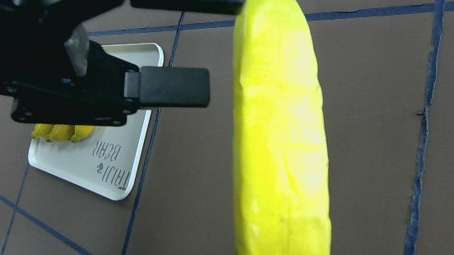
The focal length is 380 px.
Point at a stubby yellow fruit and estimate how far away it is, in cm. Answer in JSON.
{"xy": [280, 141], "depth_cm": 12.6}
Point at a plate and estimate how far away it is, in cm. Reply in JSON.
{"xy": [100, 163], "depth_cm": 67.5}
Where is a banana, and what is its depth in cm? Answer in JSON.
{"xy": [82, 132], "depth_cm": 70.4}
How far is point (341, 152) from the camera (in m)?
0.409
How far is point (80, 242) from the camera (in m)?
0.654
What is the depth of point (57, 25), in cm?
15.0
